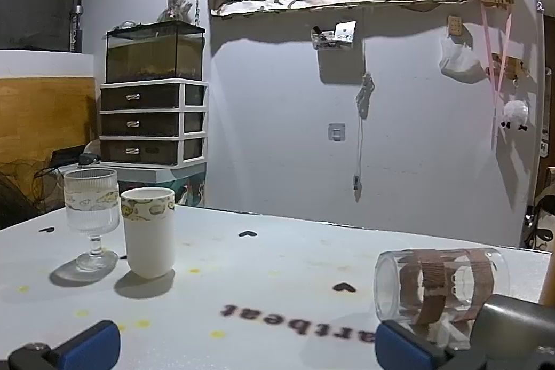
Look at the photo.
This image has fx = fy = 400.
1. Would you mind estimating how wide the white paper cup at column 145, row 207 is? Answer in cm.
5.8
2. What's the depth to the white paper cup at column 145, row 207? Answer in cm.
42.8
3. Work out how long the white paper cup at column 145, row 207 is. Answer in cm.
11.0
